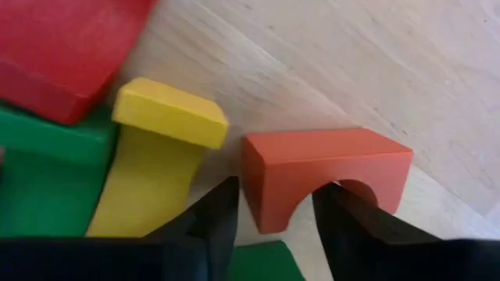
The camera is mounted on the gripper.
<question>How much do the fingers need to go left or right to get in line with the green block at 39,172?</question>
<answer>Left by 7.2 cm</answer>
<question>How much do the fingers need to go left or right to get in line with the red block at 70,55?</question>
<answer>Left by 5.6 cm</answer>
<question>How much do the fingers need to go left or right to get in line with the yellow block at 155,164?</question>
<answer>Left by 4.0 cm</answer>
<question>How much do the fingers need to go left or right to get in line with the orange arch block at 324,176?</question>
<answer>Right by 1.5 cm</answer>
